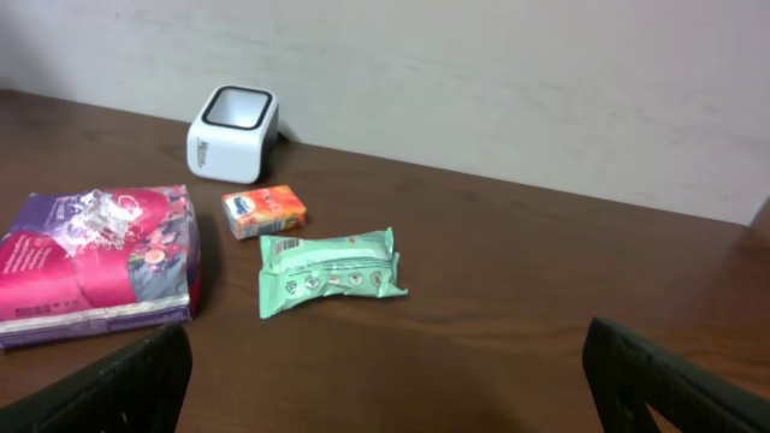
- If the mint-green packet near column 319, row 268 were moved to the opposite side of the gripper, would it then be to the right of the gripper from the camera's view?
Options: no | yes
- yes
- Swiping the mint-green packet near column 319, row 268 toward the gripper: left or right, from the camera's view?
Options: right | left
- right
